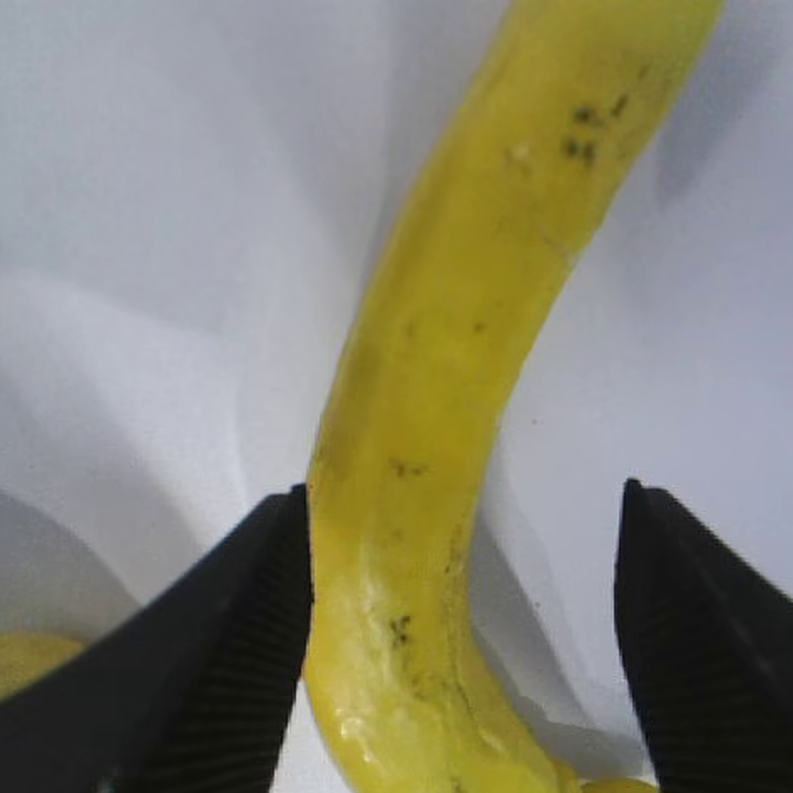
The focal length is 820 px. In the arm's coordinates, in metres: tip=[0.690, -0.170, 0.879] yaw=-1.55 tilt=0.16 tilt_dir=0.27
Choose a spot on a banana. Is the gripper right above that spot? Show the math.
Banana: pixel (578, 79)
Going straight down, the gripper lands at: (463, 493)
Error right in the picture ~ 0.017 m
Error up in the picture ~ 0.066 m
Picture right, in the arm's axes = (cos(yaw), sin(yaw)) = (cos(-1.55), sin(-1.55)) = (0.021, -1.000)
Picture up, in the arm's axes = (-sin(yaw), cos(yaw)) = (1.000, 0.021)
Move = error right * picture right + error up * picture up = 0.017 * (0.021, -1.000) + 0.066 * (1.000, 0.021) = (0.066, -0.016) m
New position = tip + move = (0.690, -0.170) + (0.066, -0.016) = (0.756, -0.186) m
Distance to move = sqrt(0.066**2 + (-0.016)**2) = 0.068 m
Lined up (within 0.02 m)? 0.068 >= 0.02, so no
